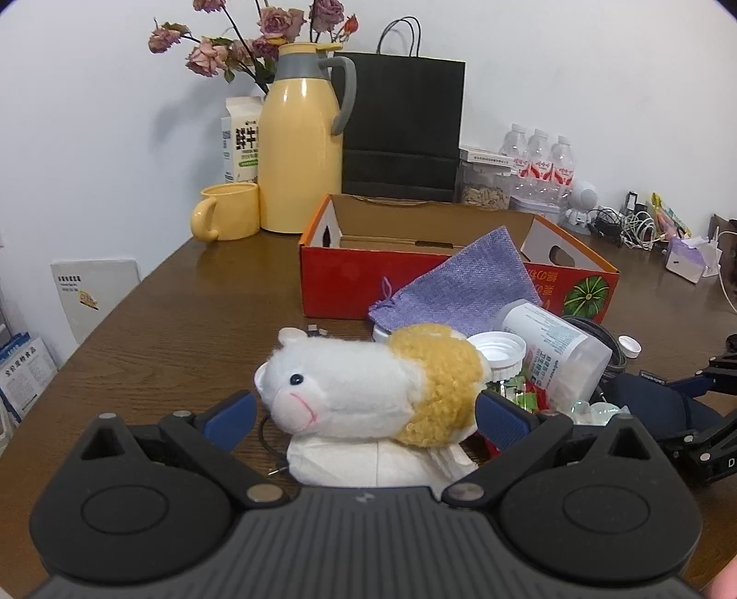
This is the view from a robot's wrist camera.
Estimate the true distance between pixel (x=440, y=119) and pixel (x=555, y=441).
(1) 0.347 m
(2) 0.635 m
(2) 0.635 m
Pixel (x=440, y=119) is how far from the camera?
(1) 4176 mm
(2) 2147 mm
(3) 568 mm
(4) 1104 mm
(3) 568 mm
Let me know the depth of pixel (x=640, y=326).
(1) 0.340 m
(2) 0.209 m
(1) 0.340 m
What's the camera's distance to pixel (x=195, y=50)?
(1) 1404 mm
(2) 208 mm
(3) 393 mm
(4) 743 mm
(3) 393 mm
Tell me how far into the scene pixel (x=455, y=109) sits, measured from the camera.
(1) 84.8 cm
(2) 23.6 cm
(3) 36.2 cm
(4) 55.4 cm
(4) 55.4 cm
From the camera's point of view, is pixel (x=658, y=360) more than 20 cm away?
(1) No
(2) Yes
(2) Yes
